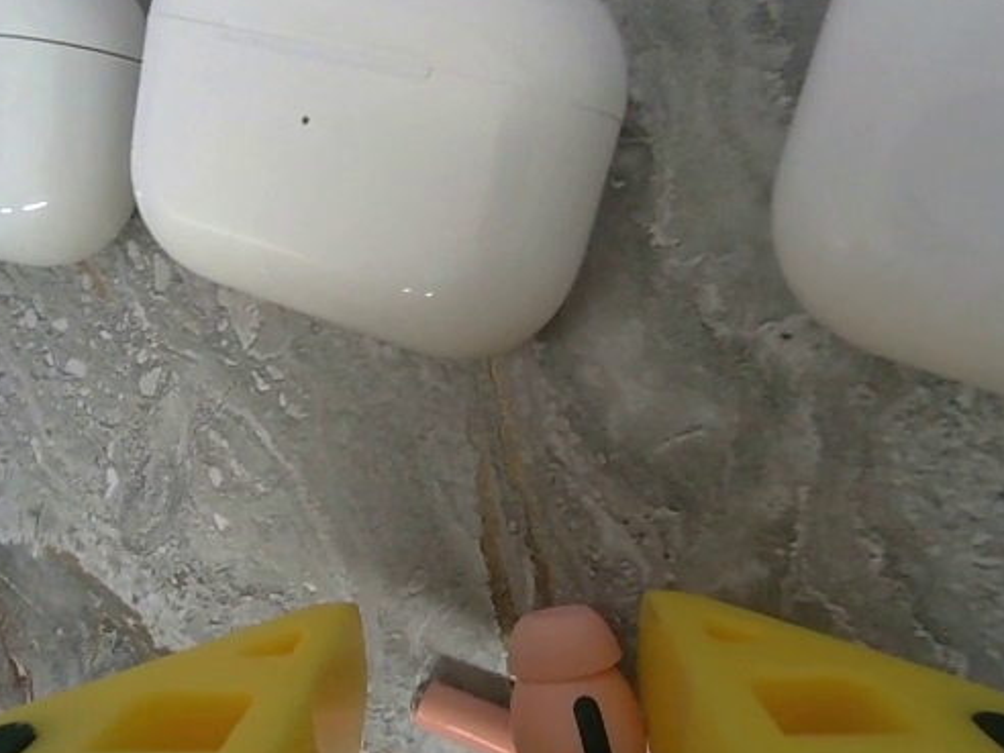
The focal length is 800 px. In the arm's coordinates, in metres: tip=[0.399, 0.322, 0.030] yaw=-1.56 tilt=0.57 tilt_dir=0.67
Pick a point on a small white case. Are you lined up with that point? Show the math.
Small white case: at (378, 117)
Spot straight below the gripper: (515, 621)
Offset right in the image ≈ -0.008 m
Offset up in the image ≈ 0.058 m
Image right, in the arm's axes = (cos(yaw), sin(yaw)) = (cos(-1.56), sin(-1.56)) = (0.011, -1.000)
Image up, in the arm's axes = (-sin(yaw), cos(yaw)) = (1.000, 0.011)
Move = offset right * image right + offset up * image up = -0.008 * (0.011, -1.000) + 0.058 * (1.000, 0.011) = (0.058, 0.009) m
New position = tip + move = (0.399, 0.322) + (0.058, 0.009) = (0.457, 0.331) m
Length of the move = sqrt(0.058^2 + 0.009^2) = 0.059 m
Lined up (within 0.02 m)? 0.059 >= 0.02, so no
